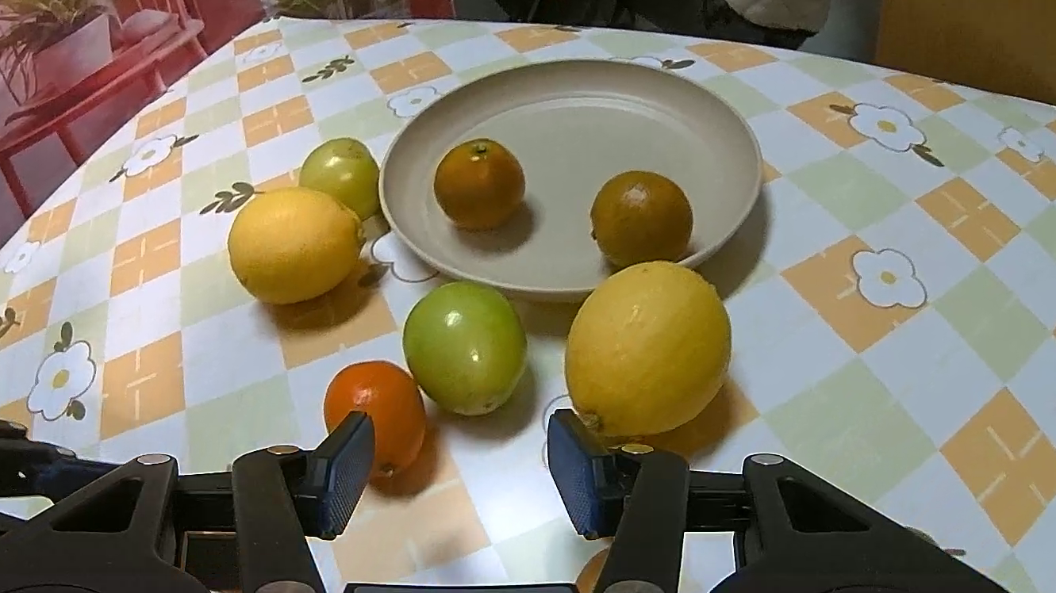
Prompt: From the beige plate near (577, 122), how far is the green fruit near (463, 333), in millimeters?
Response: About 187 millimeters.

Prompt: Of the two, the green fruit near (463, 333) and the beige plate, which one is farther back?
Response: My answer is the beige plate.

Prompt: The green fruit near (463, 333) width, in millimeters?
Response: Best guess: 45 millimeters.

